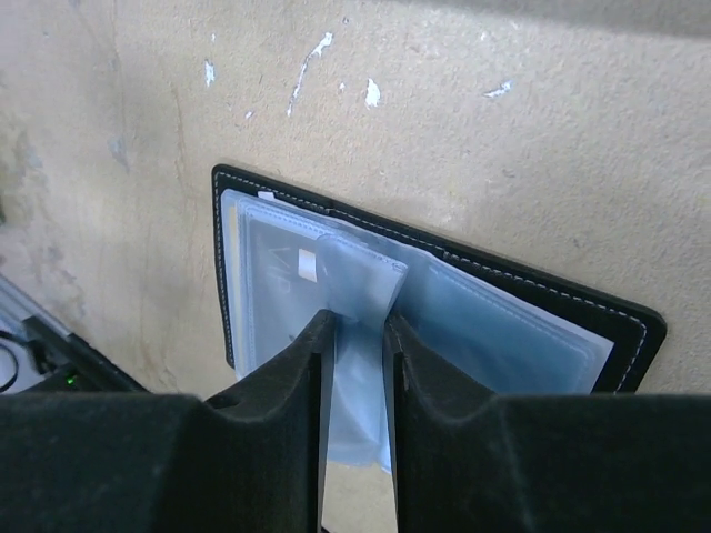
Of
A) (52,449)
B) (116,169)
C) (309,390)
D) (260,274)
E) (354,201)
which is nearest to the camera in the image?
(52,449)

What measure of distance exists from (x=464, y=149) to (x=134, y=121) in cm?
15.7

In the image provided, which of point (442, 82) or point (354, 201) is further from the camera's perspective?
point (354, 201)

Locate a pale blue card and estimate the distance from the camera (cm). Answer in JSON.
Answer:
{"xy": [361, 300], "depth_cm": 14.1}

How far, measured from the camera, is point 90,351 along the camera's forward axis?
1.144 ft

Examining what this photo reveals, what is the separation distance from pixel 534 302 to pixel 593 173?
0.117 ft

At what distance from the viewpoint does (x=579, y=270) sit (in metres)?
0.112

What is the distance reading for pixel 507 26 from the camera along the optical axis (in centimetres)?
10.0

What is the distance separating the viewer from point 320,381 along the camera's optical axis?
3.82 inches

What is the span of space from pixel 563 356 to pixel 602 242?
0.102 ft

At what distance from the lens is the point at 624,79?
0.300 ft

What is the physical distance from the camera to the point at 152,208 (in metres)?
0.216

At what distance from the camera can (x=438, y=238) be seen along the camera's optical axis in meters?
0.131

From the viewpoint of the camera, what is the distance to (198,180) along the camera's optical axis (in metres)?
0.187

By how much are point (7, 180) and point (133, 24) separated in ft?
0.720

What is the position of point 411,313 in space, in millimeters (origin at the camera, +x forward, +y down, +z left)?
(137, 13, -15)

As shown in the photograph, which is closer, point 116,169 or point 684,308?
point 684,308

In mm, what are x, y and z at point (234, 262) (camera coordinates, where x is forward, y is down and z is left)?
(182, -4, 54)
